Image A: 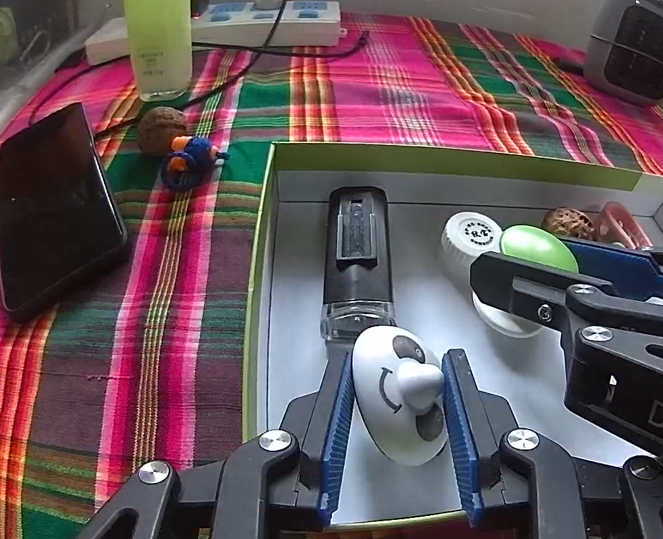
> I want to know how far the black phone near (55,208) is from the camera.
0.18m.
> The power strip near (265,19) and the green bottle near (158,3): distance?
0.13m.
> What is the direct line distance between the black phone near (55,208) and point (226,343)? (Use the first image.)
0.13m.
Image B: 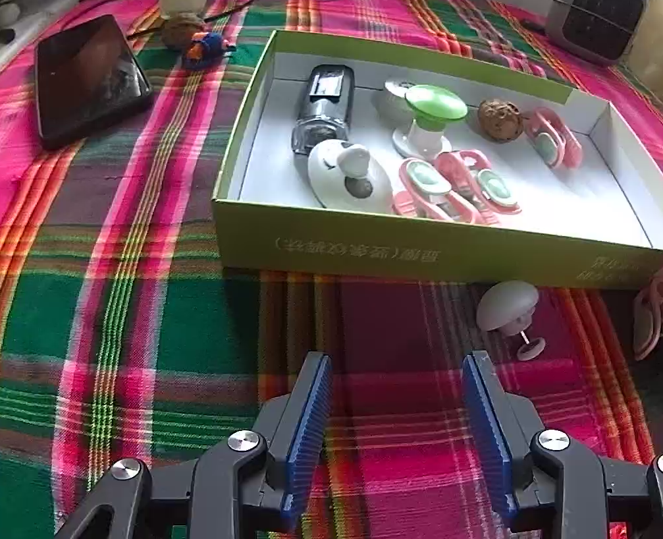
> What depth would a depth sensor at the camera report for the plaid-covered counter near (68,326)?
0.13m.
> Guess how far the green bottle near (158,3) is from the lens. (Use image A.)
0.21m.
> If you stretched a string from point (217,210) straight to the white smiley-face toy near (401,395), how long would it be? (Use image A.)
0.13m.
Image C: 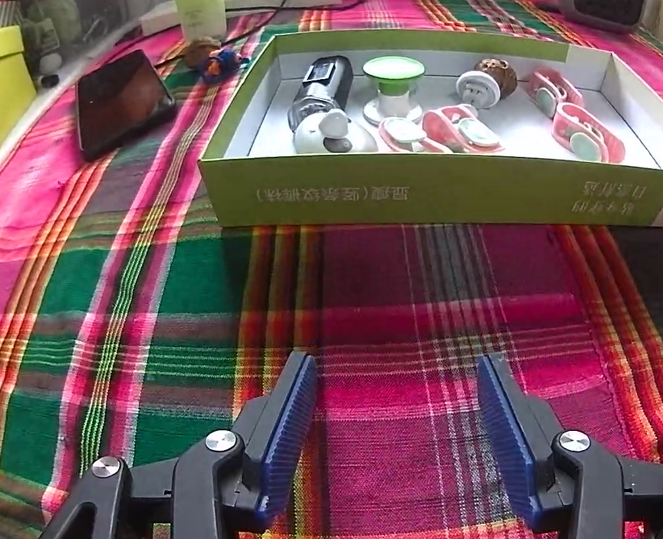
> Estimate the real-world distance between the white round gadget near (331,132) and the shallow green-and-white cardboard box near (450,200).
0.06m.
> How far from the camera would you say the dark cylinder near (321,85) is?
0.20m.
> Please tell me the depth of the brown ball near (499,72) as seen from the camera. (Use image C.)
0.21m.
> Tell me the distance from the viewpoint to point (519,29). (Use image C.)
0.32m.
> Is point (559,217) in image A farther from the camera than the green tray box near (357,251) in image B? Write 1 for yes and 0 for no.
1
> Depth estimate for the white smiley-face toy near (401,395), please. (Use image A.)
0.11m.
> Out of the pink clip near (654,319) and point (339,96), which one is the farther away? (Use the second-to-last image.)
Point (339,96).
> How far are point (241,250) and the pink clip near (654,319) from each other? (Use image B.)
0.19m.
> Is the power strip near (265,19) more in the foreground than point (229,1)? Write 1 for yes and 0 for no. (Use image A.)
1
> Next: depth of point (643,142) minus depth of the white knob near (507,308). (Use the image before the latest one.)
0.14m.
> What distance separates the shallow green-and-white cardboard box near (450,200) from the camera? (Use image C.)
0.15m.
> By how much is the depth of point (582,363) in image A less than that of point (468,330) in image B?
0.08m.
